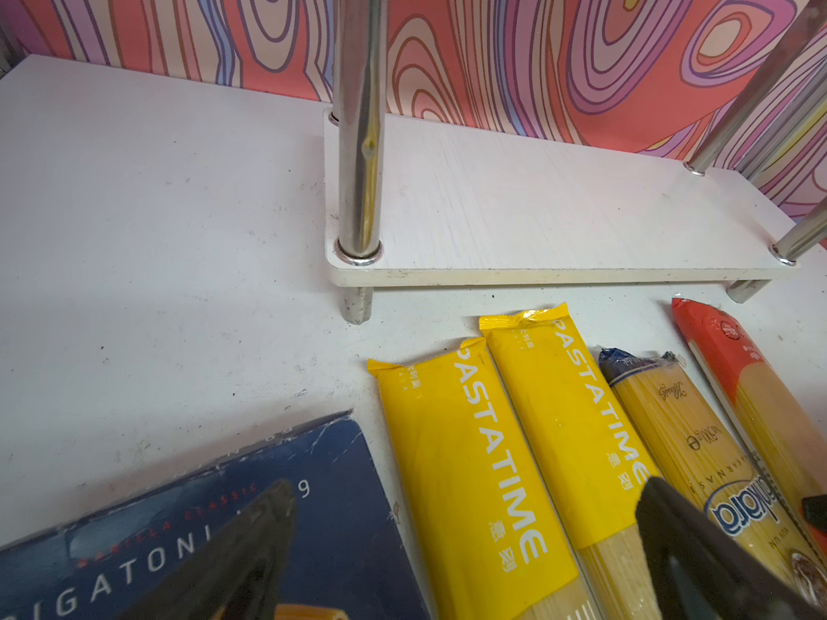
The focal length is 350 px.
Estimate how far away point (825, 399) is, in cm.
36.8
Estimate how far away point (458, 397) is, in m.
0.23
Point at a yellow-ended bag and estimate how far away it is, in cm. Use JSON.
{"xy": [500, 560], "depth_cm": 17.9}
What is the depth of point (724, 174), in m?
0.71
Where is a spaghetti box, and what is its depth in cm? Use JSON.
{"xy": [83, 569], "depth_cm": 11.4}
